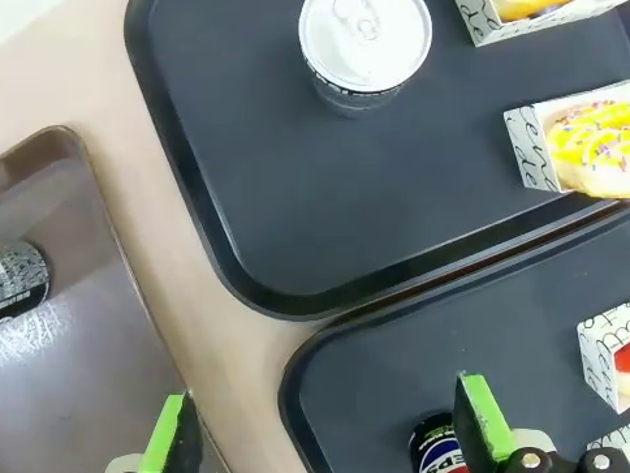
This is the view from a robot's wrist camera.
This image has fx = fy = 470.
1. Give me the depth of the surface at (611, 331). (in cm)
27.1
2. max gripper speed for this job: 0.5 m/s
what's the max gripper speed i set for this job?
the max gripper speed is 0.5 m/s.
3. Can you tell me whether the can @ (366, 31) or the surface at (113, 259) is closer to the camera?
can @ (366, 31)
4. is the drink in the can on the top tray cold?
can't tell from the photo
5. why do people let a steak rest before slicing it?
resting helps the meat hold on to more of its juices when you cut it.
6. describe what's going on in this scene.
a few dark trays sit on a light tan surface, holding drink cans and donut-like pastries in patterned paper boxes. one can stands upright while another lies on its side on the left tray. two bright green gripper fingertips reach in from the bottom edge.
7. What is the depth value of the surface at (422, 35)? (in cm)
16.6
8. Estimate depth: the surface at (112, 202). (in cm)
30.4
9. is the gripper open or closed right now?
it's open
